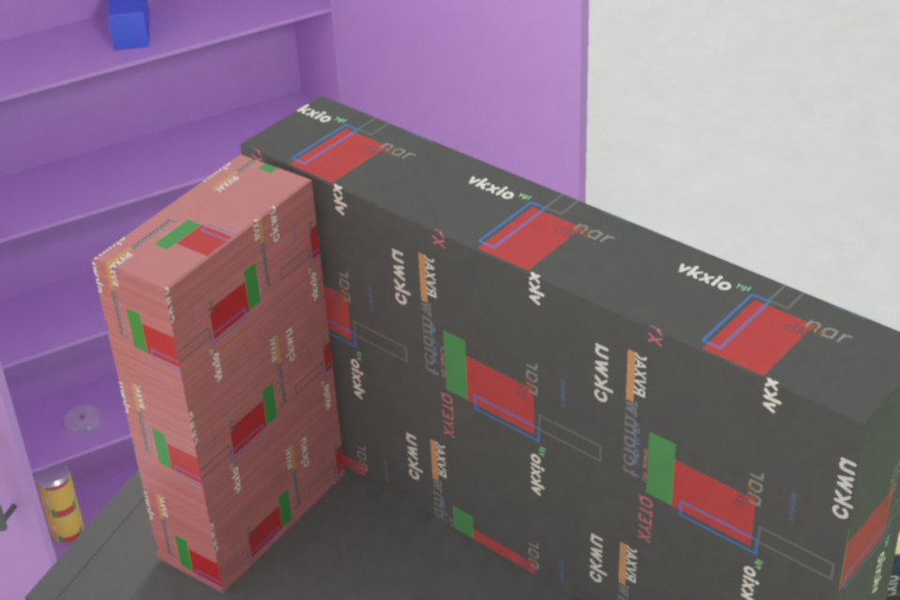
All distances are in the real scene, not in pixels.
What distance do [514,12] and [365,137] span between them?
47.87 inches

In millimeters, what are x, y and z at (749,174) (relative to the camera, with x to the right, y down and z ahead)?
(629, -263, 3222)

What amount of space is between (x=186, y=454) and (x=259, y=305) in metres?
0.070

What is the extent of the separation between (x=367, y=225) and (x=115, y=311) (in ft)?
0.360

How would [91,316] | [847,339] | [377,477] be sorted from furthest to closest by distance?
[91,316]
[377,477]
[847,339]

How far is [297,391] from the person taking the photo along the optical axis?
69.2 cm

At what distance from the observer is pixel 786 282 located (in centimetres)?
292.3

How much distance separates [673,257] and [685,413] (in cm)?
6.3

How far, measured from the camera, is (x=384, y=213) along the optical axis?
0.634m

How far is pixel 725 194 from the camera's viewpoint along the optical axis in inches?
124.71

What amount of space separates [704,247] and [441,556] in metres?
2.382

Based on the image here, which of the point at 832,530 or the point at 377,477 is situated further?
the point at 377,477

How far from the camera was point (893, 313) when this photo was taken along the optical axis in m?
2.836

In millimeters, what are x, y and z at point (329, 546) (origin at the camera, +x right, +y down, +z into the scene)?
(-56, 115, 716)

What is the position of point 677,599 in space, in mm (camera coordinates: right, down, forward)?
(94, 124, 636)

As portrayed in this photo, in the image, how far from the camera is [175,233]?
2.031 feet

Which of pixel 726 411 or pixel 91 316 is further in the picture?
pixel 91 316

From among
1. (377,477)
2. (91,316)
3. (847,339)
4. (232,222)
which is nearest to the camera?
(847,339)

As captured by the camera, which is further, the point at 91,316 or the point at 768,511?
the point at 91,316

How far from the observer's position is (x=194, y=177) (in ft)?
7.081

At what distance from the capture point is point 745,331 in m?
0.560

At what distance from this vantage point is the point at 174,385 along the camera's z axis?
0.623 metres

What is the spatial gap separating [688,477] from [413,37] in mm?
1488
